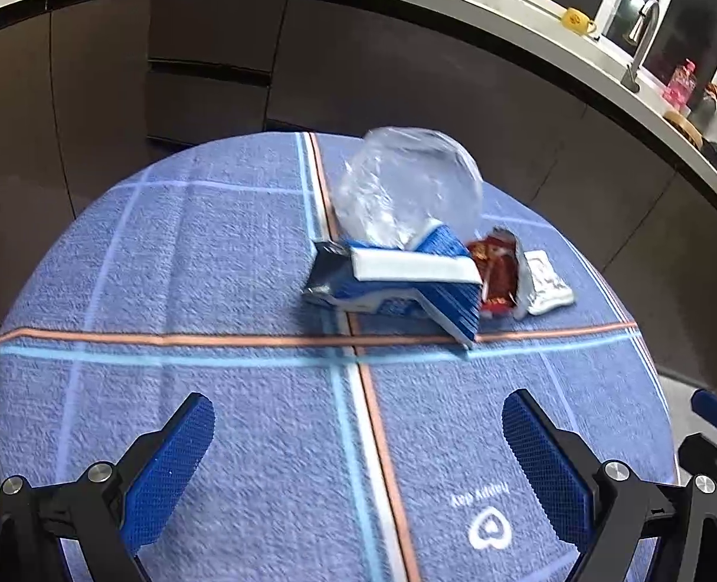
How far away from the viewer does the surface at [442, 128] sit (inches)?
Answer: About 28.9 inches from the camera.
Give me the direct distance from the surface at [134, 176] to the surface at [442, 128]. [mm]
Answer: Straight line: 656 millimetres.
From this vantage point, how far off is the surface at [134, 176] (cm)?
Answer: 27.5 centimetres, roughly.
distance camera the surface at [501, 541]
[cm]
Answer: The camera is 15.2 centimetres from the surface at [501, 541].
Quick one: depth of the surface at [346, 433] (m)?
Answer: The camera is 0.180 metres from the surface at [346, 433].
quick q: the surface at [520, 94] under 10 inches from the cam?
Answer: no
